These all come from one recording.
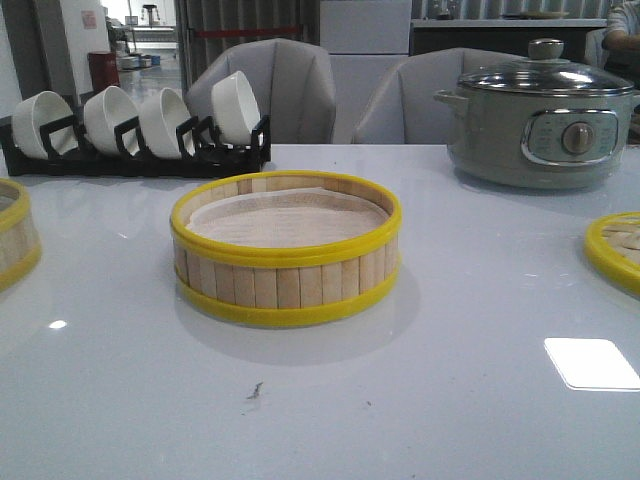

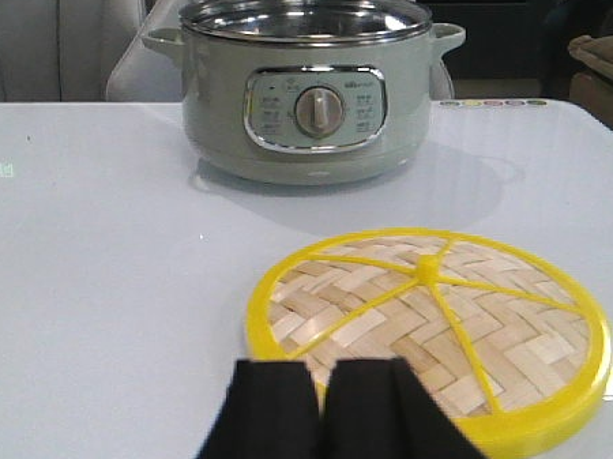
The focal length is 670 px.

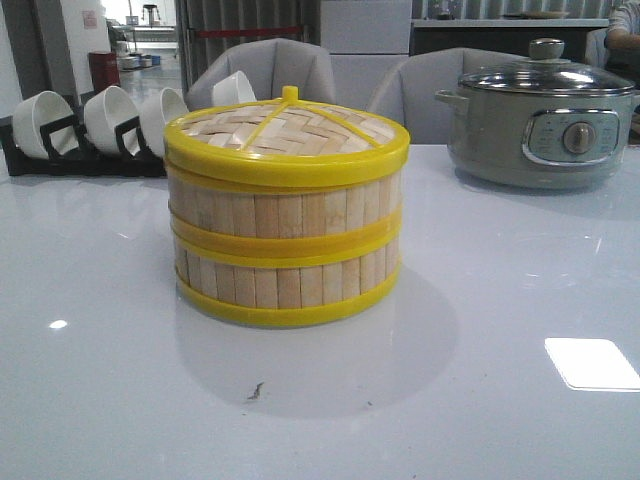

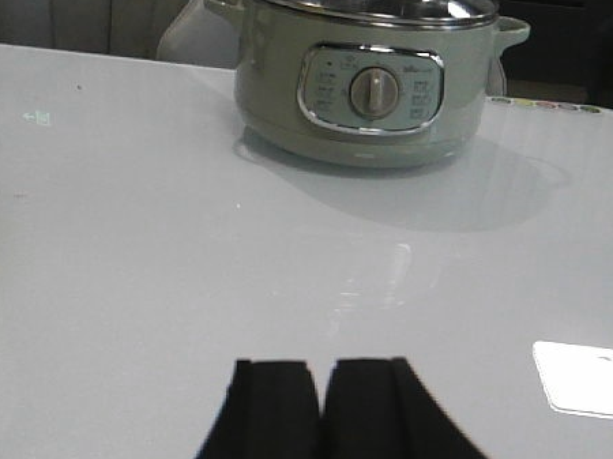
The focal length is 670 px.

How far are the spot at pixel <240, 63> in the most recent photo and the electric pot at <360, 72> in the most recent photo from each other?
135 mm
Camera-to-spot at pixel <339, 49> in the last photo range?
541 mm
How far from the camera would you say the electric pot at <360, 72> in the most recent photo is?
543 mm
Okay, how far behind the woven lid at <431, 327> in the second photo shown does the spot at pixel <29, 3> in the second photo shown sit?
1053 mm
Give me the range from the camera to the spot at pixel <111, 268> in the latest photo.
447 mm
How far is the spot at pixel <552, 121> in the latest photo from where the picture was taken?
803 mm
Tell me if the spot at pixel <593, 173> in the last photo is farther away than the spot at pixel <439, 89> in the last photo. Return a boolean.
true
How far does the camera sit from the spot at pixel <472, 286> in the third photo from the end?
406 mm
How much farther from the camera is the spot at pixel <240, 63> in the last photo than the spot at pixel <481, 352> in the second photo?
263 mm
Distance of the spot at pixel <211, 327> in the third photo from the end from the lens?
434 mm
